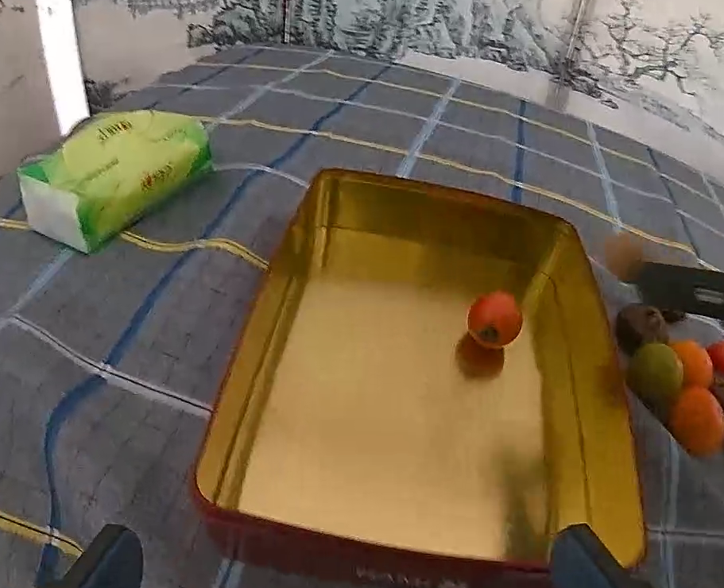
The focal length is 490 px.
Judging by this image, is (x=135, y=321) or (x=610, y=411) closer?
(x=610, y=411)

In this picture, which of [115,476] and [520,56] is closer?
[115,476]

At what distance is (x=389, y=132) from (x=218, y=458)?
1.343 ft

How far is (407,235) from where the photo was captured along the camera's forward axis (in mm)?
343

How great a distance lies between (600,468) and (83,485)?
23.9 cm

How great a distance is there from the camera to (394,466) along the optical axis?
0.716 feet

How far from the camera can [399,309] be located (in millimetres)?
297

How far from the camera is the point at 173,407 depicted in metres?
0.224

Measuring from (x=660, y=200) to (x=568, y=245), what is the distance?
1.001 ft

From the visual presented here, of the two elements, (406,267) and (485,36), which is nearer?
(406,267)

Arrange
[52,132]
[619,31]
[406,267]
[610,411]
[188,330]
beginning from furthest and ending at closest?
1. [52,132]
2. [619,31]
3. [406,267]
4. [188,330]
5. [610,411]

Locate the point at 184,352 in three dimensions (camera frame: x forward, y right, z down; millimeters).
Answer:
(248, -94, 29)

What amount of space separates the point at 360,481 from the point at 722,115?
90.2 centimetres

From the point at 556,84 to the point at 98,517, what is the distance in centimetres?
89.3

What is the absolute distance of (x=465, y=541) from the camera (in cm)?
19.3

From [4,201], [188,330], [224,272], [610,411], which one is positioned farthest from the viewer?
[4,201]

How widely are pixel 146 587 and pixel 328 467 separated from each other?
98 mm

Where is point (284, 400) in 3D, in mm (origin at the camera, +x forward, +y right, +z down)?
(236, -38, 52)

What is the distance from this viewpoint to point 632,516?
0.533 feet

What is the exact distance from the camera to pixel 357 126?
0.502 metres

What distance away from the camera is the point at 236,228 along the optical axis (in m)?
0.321

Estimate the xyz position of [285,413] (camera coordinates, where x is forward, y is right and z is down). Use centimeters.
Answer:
(23.0, -3.7, 5.7)

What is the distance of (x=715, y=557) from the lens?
18.1 cm
